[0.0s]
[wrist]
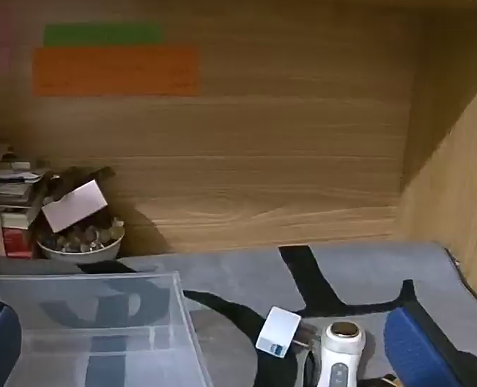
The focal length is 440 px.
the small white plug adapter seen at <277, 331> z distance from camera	37.8 centimetres.
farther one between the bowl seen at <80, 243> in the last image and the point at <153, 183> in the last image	The point at <153, 183> in the last image.
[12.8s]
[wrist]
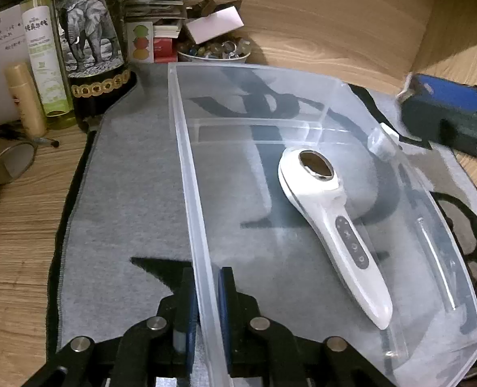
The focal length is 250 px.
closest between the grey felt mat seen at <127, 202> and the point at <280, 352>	The point at <280, 352>.
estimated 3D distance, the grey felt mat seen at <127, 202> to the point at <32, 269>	9.6 centimetres.
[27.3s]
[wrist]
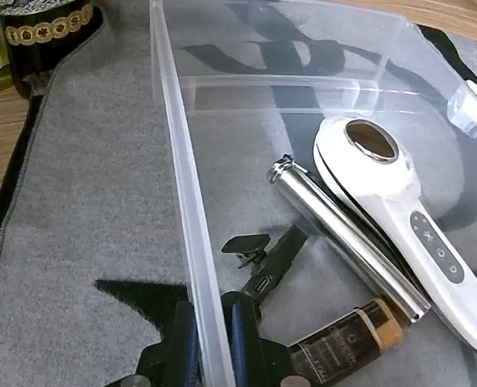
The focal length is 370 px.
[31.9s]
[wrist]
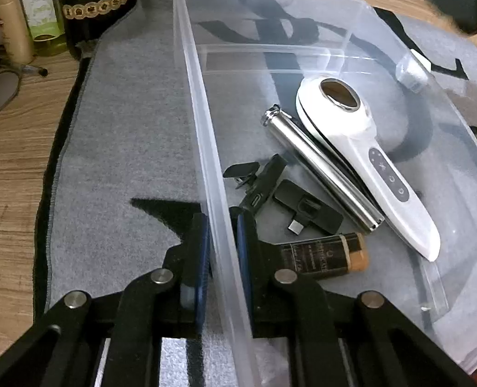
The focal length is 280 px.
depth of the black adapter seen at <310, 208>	16.1 centimetres.
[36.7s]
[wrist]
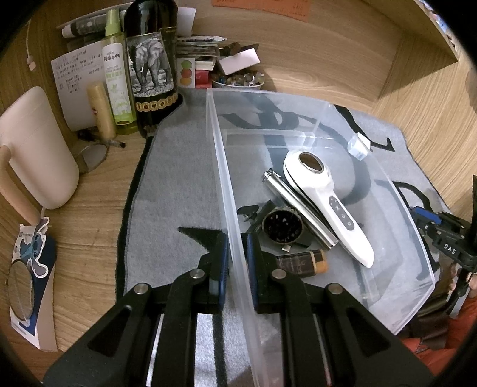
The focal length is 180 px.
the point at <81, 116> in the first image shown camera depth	51.4 centimetres.
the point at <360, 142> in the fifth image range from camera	17.0 centimetres.
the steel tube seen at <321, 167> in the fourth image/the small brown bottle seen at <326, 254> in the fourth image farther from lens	The steel tube.
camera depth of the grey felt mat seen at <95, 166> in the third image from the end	19.4 centimetres.
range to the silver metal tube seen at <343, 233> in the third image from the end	16.9 centimetres.
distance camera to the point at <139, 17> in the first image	49.0 centimetres.
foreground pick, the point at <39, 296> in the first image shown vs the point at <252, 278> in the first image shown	The point at <39, 296> in the first image shown.
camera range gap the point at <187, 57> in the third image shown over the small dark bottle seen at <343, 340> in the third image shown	7.1 centimetres.
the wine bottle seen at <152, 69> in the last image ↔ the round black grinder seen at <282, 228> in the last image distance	22.8 centimetres.
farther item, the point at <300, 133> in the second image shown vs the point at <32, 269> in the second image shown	The point at <300, 133> in the second image shown.
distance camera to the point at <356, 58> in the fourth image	22.2 centimetres.
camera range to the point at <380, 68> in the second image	43.5 centimetres.
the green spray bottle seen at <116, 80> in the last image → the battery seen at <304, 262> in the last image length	31.9 centimetres.
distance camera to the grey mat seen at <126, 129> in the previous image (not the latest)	17.9 centimetres.
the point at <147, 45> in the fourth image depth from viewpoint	21.6 centimetres.
